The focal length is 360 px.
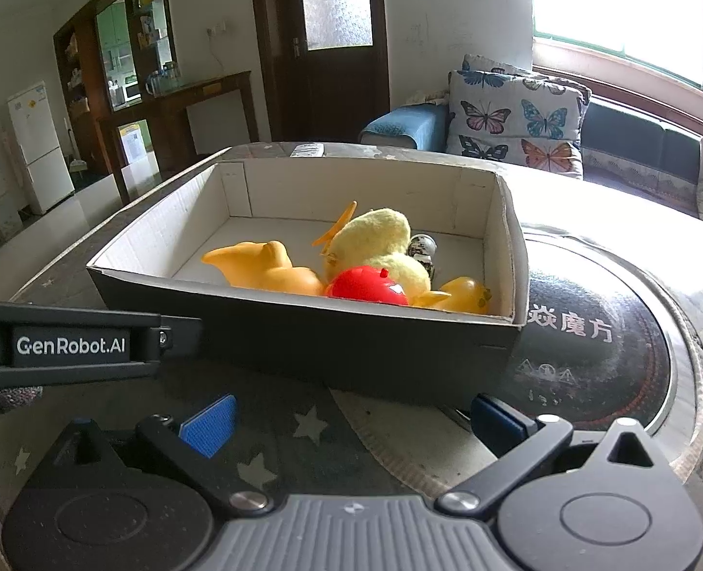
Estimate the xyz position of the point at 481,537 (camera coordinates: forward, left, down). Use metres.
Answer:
(0.041, -0.019, 0.037)

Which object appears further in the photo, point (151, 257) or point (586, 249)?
point (586, 249)

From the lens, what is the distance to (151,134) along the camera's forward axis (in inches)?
100.62

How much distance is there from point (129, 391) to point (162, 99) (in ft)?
6.58

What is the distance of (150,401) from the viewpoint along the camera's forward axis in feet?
0.67

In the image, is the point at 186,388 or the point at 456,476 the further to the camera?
the point at 186,388

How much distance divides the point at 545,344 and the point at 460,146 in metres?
1.39

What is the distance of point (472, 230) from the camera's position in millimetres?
314

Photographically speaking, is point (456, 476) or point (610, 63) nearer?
point (456, 476)

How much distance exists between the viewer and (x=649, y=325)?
0.740 ft

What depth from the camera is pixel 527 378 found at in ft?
0.67

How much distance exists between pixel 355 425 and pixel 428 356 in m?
0.06

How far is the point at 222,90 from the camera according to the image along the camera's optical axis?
1.95 metres

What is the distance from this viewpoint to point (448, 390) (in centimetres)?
17.7

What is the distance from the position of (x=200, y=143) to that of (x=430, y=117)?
6.639 feet

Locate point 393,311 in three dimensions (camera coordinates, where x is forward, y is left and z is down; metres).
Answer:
(0.154, -0.018, 0.011)

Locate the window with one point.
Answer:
[645,11]

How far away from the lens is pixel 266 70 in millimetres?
2032
